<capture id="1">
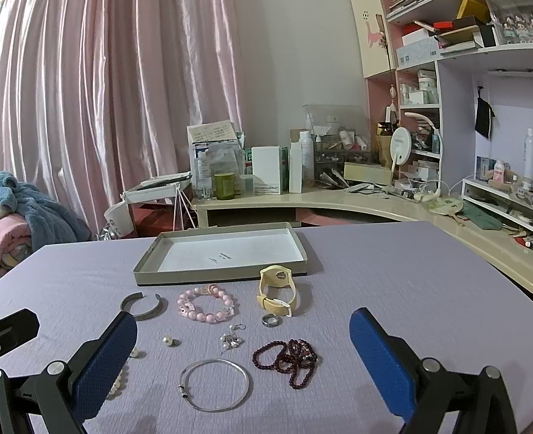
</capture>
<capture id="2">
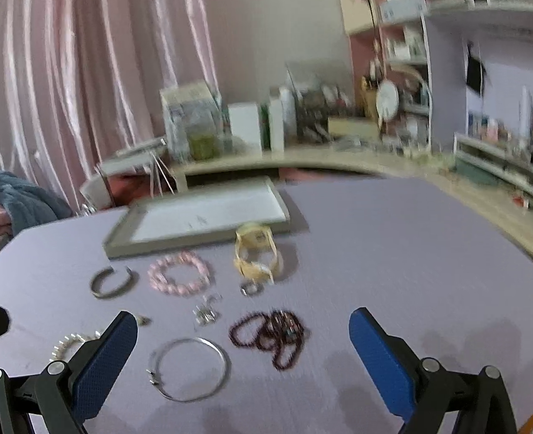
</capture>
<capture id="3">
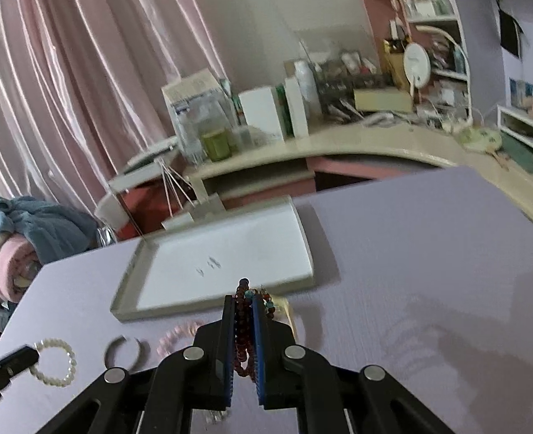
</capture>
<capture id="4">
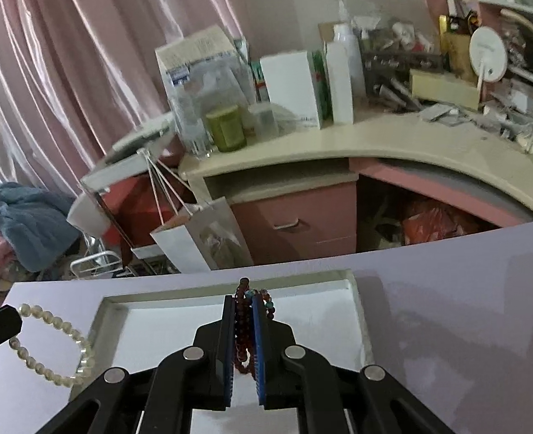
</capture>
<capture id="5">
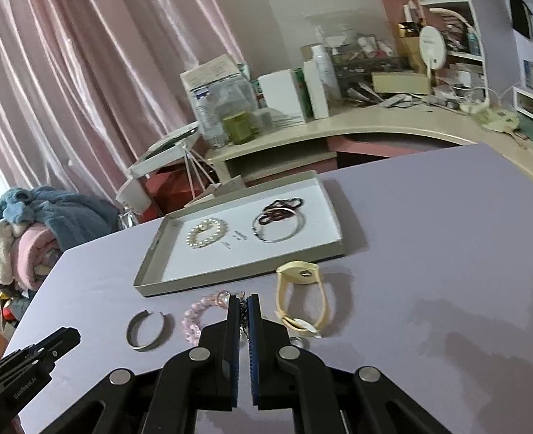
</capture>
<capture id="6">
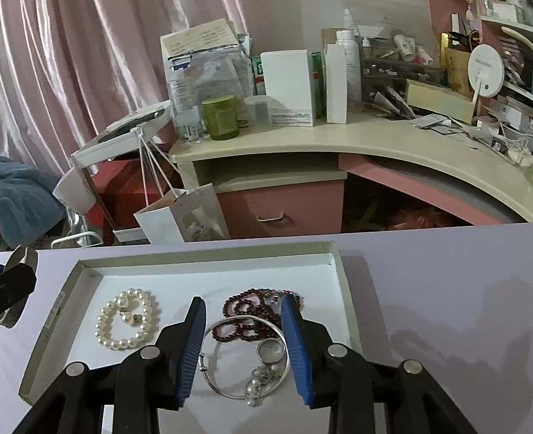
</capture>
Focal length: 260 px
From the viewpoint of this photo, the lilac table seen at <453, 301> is 19 centimeters away.
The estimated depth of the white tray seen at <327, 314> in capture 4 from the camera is 23 centimeters.
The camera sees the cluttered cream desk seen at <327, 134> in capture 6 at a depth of 55 centimeters.
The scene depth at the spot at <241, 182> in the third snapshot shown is 84 centimeters.
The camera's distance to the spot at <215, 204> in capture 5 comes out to 47 centimeters.
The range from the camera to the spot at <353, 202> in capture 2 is 48 centimeters.
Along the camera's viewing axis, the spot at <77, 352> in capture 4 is 24 centimeters out.
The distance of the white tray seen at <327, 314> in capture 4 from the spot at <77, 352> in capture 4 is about 32 centimeters.
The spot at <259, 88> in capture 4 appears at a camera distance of 57 centimeters.
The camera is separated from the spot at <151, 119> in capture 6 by 51 centimeters.
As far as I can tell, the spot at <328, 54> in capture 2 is 112 centimeters from the camera.
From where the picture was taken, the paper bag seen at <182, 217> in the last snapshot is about 54 centimeters away.
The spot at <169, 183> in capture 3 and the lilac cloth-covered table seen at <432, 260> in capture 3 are 71 centimeters apart.
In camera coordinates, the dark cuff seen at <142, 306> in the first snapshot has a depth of 34 centimeters.
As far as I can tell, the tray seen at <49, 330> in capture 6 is 18 centimeters from the camera.
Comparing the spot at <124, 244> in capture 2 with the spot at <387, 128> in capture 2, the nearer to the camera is the spot at <124, 244> in capture 2.
